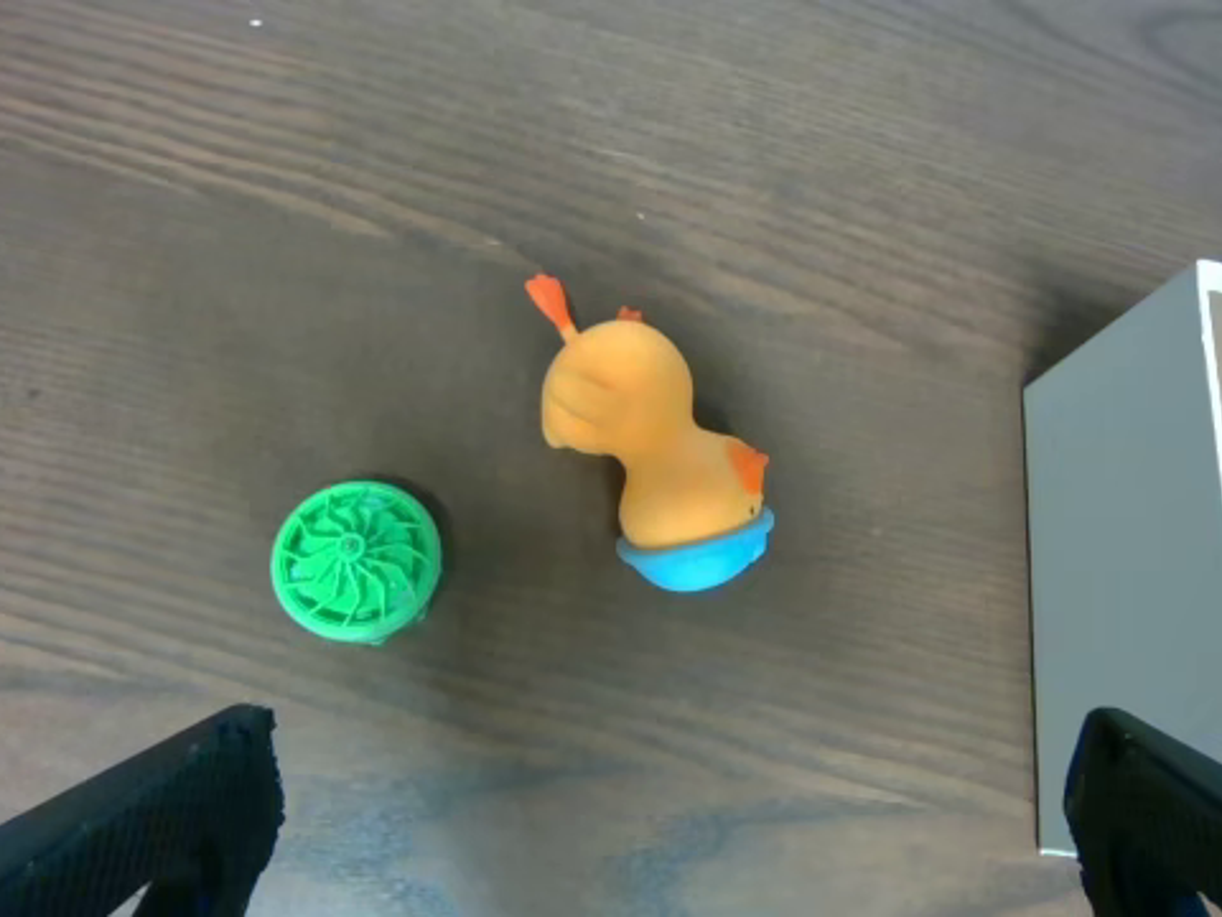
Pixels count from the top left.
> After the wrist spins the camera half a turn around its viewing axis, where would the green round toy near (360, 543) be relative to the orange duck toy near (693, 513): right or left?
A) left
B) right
B
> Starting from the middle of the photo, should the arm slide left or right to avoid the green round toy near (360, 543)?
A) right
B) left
A
